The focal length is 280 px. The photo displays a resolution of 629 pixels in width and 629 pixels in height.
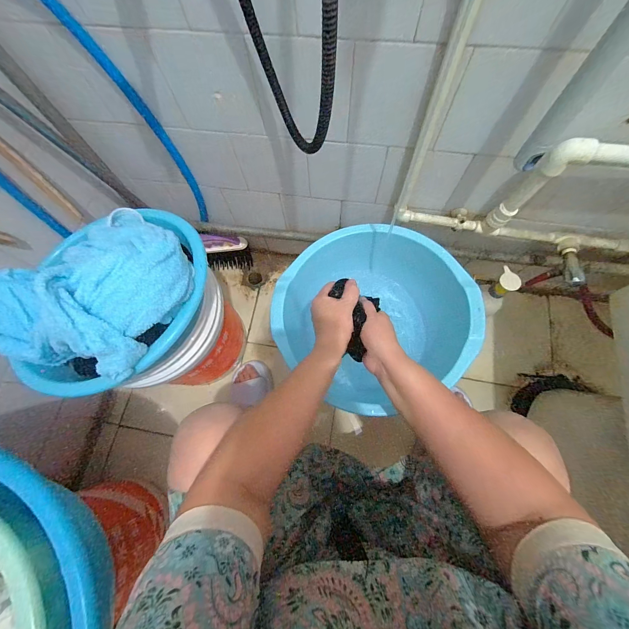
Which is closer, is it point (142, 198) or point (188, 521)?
point (188, 521)

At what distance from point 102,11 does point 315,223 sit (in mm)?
498

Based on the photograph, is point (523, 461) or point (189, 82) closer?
point (523, 461)

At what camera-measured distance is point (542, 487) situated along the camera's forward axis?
26.2 cm

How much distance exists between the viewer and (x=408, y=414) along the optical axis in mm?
345

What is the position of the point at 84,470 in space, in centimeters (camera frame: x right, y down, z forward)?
(-61.0, 41.3, 74.1)

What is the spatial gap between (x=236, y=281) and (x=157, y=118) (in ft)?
1.603

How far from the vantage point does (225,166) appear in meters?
0.619

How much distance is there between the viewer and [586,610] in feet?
0.641

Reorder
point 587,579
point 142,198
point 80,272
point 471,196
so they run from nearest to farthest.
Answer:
point 587,579 → point 80,272 → point 471,196 → point 142,198

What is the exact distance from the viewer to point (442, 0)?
313mm

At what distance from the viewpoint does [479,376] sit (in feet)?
2.734

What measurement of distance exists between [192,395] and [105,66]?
28.96 inches

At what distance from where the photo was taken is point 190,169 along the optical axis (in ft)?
2.066

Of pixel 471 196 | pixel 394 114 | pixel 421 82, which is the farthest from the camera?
pixel 471 196

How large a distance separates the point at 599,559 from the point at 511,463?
3.04 inches

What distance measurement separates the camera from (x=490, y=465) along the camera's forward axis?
0.283m

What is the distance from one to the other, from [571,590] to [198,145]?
0.784 m

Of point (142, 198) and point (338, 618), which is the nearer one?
point (338, 618)

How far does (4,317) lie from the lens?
1.380 ft

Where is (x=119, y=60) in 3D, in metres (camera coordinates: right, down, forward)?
(-0.301, -0.392, 0.432)

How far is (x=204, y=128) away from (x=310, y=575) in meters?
0.691

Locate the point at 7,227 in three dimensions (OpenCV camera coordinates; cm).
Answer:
(-57.6, -16.3, 52.5)
